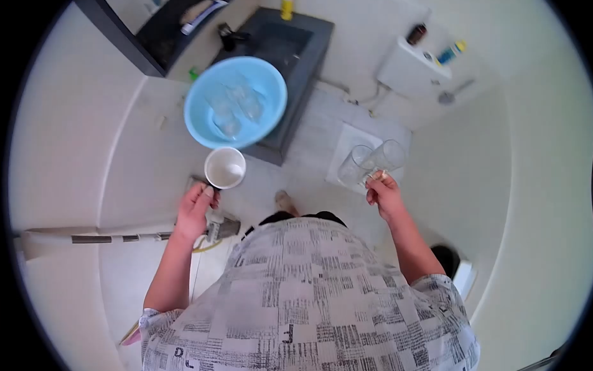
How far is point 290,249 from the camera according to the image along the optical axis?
319mm

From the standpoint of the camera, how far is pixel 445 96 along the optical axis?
937 mm

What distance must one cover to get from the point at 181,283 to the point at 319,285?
30.8 centimetres

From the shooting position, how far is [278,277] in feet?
0.834

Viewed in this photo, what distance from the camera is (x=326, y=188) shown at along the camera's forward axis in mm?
1596

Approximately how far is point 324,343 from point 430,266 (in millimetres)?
357

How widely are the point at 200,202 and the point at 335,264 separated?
272mm

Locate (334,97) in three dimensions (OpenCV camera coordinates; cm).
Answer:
(32.0, -77.3, 156.5)

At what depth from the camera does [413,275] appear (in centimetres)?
39.7

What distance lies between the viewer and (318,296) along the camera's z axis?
22.6 cm

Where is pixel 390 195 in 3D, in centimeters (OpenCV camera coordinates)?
(23.0, 2.5, 44.2)

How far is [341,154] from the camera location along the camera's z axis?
5.370 ft

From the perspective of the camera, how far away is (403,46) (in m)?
0.689

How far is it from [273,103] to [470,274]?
111.8 cm

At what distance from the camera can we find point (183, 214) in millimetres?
332

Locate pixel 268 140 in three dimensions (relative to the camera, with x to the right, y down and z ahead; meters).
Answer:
(-0.125, -0.200, 0.856)
